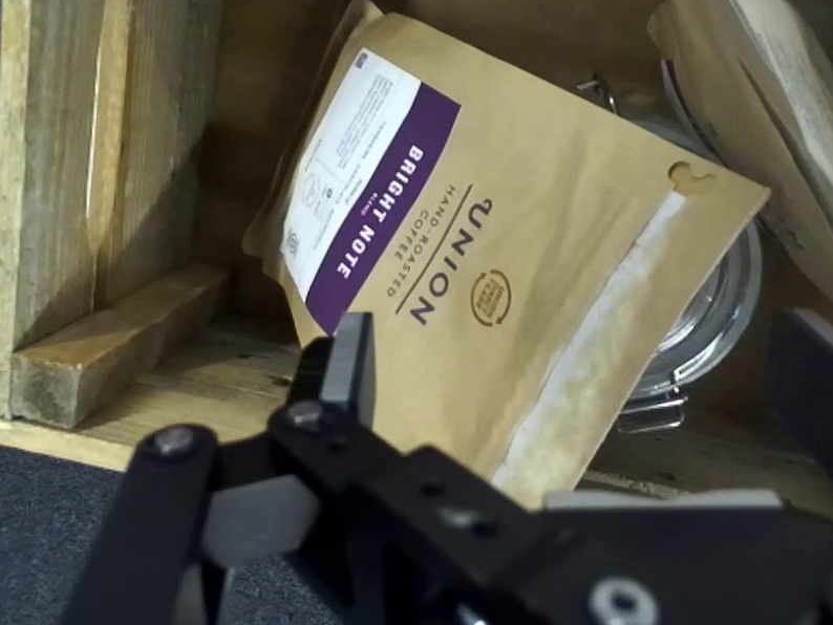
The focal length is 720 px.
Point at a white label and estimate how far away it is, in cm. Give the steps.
Location: (378, 88)
Opposite edges: (284, 258), (392, 64)
Size in pixels = sqrt((392 - 284)^2 + (258 - 64)^2) = 222 px
Actual size: about 9.2 cm
Depth = focal length * actual size / size in pixels = 720 * 9.2 / 222 = 29.8 cm
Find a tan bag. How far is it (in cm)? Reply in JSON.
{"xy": [481, 214], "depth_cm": 22.9}
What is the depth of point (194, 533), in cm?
8.7
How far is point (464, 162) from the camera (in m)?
0.24
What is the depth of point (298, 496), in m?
0.11
